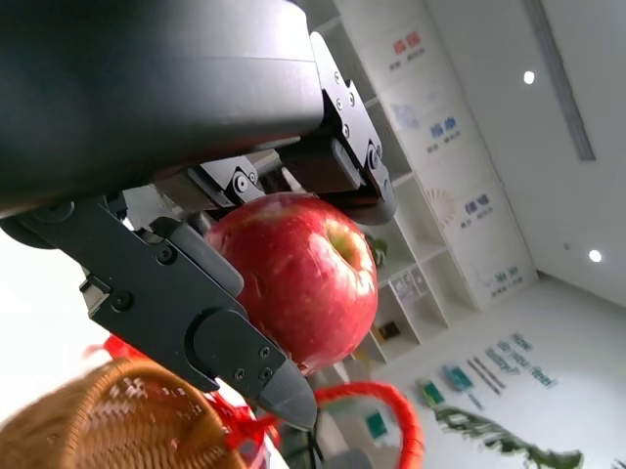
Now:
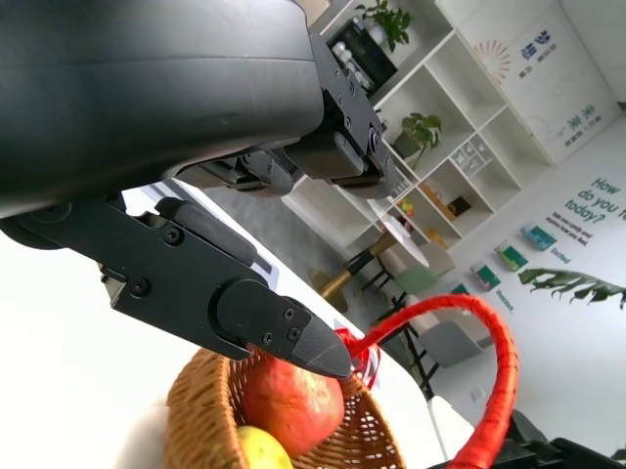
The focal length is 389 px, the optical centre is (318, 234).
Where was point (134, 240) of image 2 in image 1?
on the gripper
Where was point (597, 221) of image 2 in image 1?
[511, 373]
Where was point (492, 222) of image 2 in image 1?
[417, 353]
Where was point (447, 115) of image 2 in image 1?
[393, 242]
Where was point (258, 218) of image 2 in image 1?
hidden
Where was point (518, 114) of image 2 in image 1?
[455, 258]
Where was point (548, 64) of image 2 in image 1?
[485, 223]
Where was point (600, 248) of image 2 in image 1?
[511, 400]
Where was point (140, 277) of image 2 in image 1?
on the gripper
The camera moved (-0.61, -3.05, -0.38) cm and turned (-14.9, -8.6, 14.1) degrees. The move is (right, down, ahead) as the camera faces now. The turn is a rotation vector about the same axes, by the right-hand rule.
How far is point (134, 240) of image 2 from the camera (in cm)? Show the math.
Same point in image 1: it moves with the camera, so can't triangulate
Estimated depth ≈ 8.3 cm
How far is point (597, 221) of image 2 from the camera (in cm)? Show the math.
Same point in image 1: (511, 373)
Lens distortion: small
With the camera's turn undone = (511, 373) rotated by (14.9, 8.6, -14.1) degrees = (597, 215)
Shift in y = 215 − 221 = -6 px, too small to triangulate
Estimated depth ≈ 291.5 cm
